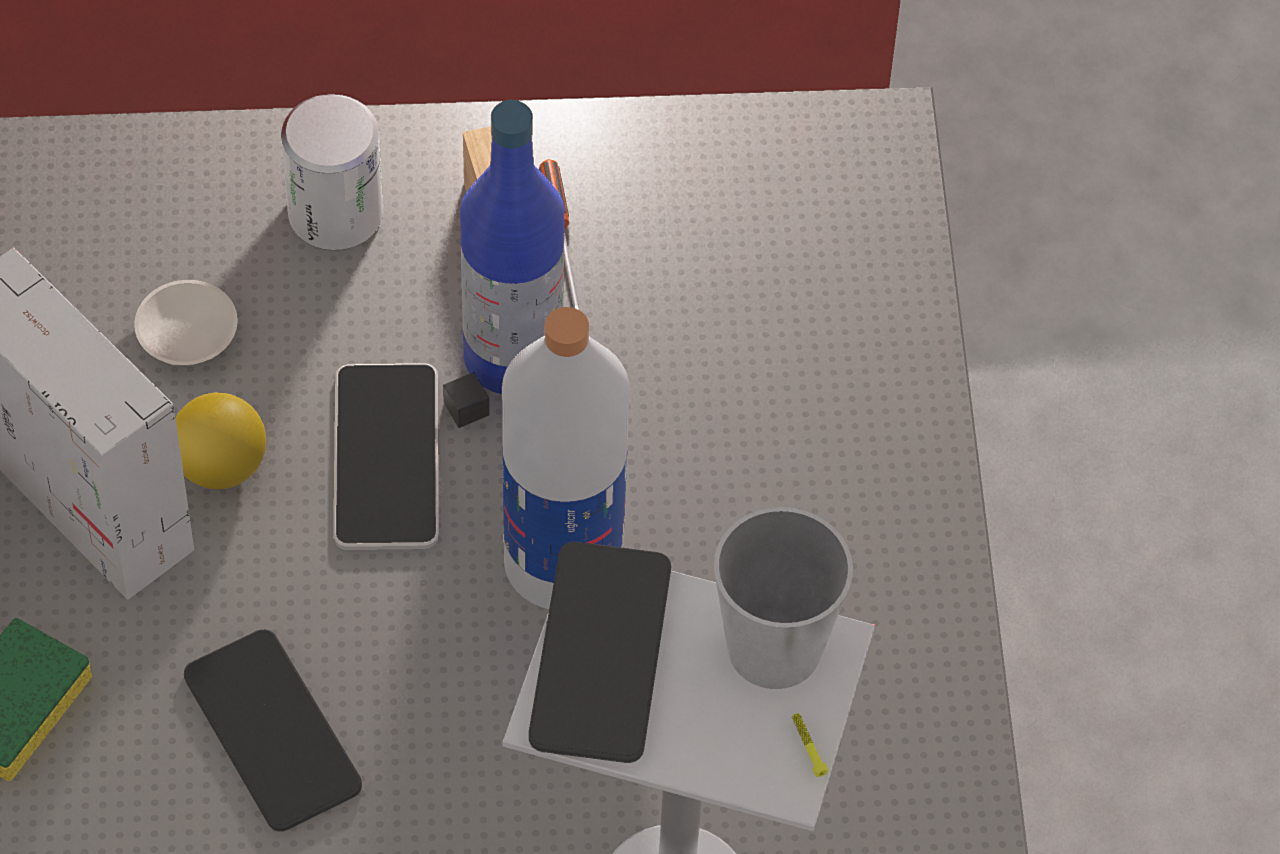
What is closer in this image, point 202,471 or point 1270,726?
point 202,471

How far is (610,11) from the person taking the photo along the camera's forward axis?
11.022 feet

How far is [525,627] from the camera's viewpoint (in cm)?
282.7

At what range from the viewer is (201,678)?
2.789 metres

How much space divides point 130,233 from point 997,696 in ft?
2.521

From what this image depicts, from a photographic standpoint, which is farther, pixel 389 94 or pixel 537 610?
pixel 389 94

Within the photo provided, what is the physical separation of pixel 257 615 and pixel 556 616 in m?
0.429

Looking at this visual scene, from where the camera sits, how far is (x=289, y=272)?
2990mm

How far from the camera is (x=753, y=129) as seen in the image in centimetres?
307.5

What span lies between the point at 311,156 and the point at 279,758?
468 millimetres

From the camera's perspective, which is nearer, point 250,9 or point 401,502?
point 401,502

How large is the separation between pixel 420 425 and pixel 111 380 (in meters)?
0.298

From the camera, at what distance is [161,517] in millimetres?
2783

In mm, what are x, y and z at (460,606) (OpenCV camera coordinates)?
(-132, 132, 2835)

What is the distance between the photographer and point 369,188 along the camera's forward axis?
9.688ft

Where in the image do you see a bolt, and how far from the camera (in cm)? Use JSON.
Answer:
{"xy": [810, 747], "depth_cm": 241.9}

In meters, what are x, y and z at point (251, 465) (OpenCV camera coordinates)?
(-0.286, 0.028, 2.848)

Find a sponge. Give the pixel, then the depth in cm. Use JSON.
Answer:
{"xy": [34, 690], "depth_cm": 275.9}

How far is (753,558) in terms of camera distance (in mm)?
2430
